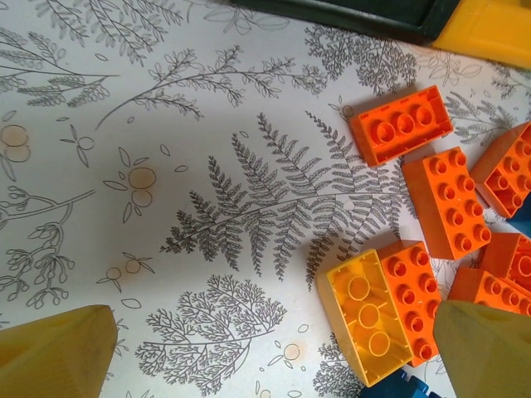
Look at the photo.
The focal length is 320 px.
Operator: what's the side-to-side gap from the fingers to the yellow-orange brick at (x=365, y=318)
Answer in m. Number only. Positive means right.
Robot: 0.049
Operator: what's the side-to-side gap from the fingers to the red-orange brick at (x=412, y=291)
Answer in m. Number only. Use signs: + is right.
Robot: 0.076
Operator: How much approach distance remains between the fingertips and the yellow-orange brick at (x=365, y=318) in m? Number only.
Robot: 0.056
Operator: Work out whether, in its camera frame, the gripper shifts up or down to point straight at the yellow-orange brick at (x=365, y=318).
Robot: down
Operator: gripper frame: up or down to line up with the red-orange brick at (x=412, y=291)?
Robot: down
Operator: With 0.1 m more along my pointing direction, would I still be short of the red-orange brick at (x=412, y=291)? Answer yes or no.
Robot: no
